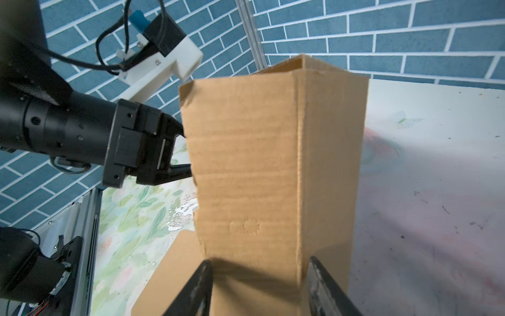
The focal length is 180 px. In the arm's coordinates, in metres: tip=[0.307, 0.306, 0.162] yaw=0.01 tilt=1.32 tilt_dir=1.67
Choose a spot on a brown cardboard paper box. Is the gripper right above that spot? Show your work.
Brown cardboard paper box: pixel (274, 125)
Spot straight below the gripper: (254, 267)
Error right in the image ~ 0.028 m
Error up in the image ~ 0.026 m
Image right, in the arm's axes = (cos(yaw), sin(yaw)) = (cos(0.01), sin(0.01)) = (1.000, 0.010)
Image up, in the arm's axes = (-sin(yaw), cos(yaw)) = (-0.010, 1.000)
Move = error right * image right + error up * image up = 0.028 * (1.000, 0.010) + 0.026 * (-0.010, 1.000) = (0.028, 0.026) m
Target = tip + move = (0.307, 0.306) + (0.028, 0.026) = (0.335, 0.332) m
Distance to move = sqrt(0.028**2 + 0.026**2) = 0.038 m
Lined up (within 0.02 m)? 0.038 >= 0.02, so no
